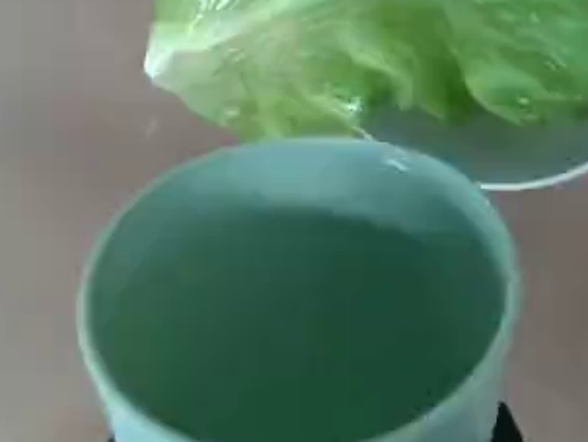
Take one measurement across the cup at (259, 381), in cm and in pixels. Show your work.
Actual span ≈ 5.7 cm
Endpoints: (94, 381), (501, 381)
Span in the image = 501 − 94 = 407 px
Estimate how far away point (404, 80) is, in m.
0.202
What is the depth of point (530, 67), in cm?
17.7
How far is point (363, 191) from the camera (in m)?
0.145
